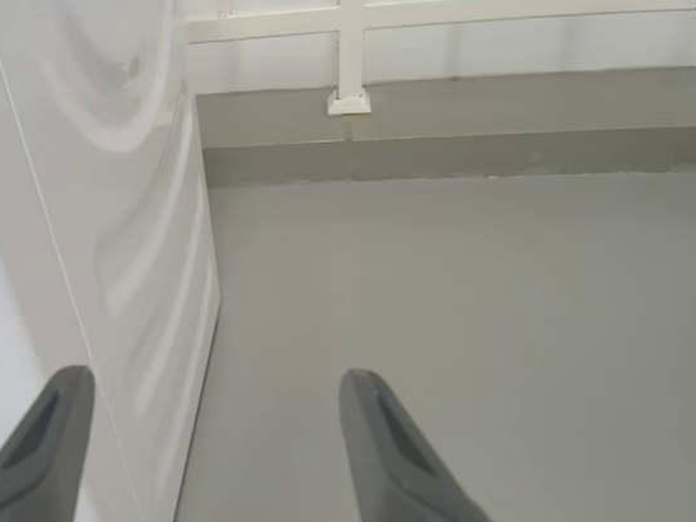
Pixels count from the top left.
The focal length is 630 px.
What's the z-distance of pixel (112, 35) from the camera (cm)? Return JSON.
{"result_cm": 40.2}
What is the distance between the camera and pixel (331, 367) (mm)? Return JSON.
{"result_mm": 721}
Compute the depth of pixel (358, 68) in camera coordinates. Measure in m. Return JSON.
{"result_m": 1.132}
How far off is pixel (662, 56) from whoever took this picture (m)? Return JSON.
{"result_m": 1.307}
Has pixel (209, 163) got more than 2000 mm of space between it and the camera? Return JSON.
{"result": false}
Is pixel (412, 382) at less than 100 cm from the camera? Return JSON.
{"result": true}
